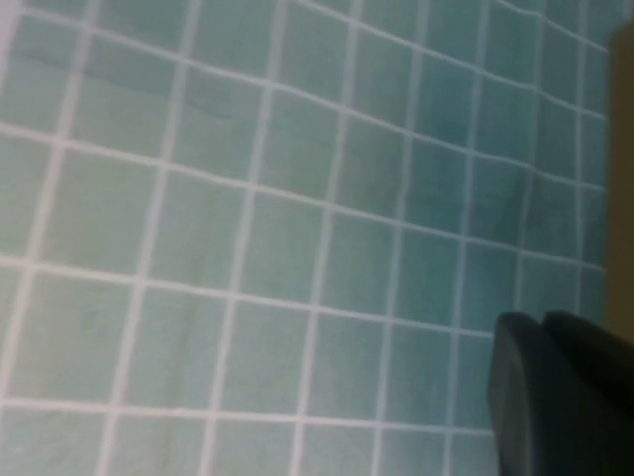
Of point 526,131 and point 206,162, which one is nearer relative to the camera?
point 206,162

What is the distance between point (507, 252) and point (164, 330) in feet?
0.636

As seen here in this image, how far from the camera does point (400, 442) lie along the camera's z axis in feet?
0.938

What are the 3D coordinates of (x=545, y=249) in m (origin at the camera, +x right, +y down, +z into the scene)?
(0.136, -0.001, 0.346)

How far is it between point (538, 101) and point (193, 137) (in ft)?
0.708

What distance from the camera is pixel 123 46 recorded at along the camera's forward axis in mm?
248

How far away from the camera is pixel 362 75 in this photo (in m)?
0.302

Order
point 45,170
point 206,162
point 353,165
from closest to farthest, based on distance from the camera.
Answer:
1. point 45,170
2. point 206,162
3. point 353,165

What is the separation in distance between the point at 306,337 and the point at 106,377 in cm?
8.7

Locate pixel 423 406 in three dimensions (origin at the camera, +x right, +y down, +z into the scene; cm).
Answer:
(5.7, 7.6, 29.4)

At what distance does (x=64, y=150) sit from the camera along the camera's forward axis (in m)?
0.233

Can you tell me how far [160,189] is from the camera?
9.78 inches

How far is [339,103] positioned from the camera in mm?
294

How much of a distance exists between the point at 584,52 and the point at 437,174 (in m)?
0.154

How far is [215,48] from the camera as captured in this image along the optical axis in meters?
0.267

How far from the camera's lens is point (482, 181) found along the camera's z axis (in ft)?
1.086

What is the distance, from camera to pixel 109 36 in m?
0.247

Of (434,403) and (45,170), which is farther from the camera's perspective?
(434,403)

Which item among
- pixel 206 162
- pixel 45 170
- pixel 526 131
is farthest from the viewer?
pixel 526 131

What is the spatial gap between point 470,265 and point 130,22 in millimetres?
202

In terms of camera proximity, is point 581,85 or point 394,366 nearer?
point 394,366

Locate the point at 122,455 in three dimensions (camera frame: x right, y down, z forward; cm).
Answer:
(-7.1, 7.8, 22.9)

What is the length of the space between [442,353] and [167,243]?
0.149m
